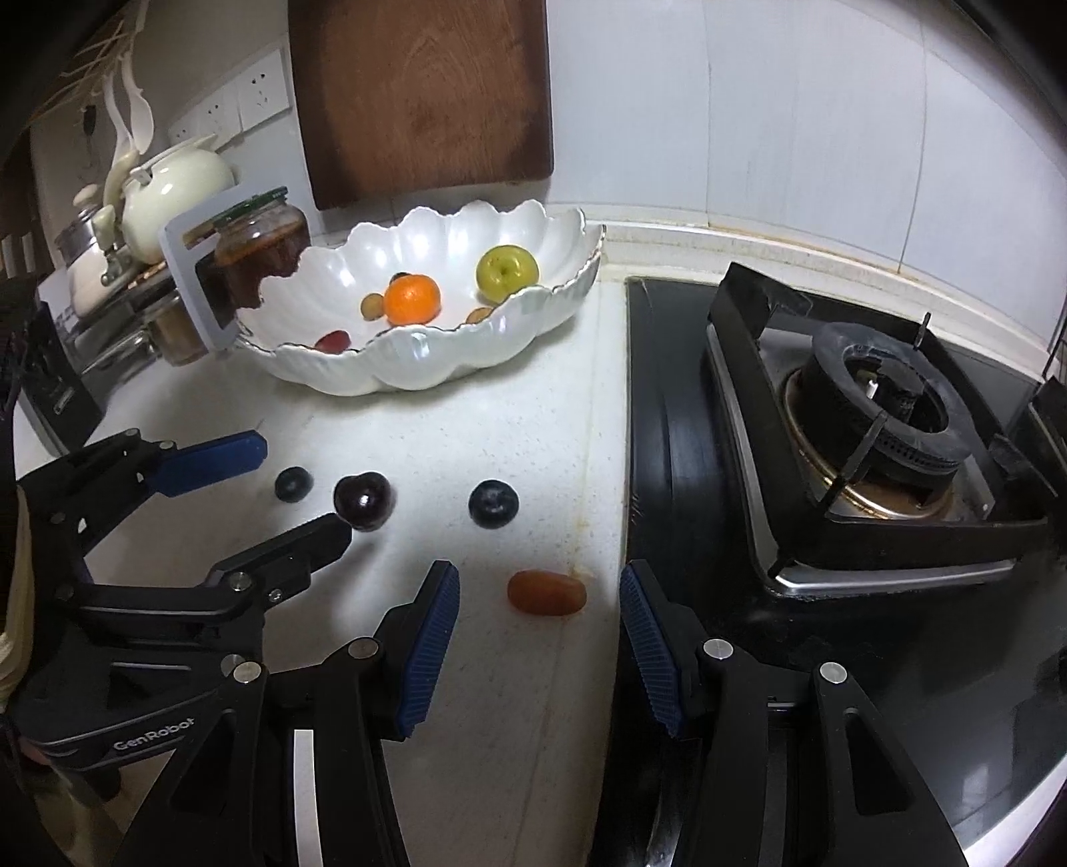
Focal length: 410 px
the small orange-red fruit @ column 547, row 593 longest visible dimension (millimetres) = 30
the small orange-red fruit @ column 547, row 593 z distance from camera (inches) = 5.8
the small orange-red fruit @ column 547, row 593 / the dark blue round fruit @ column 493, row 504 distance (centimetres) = 4.8
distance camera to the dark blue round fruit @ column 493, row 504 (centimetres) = 17.8
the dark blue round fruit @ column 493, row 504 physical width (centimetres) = 2.2
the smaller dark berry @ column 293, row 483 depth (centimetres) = 19.6
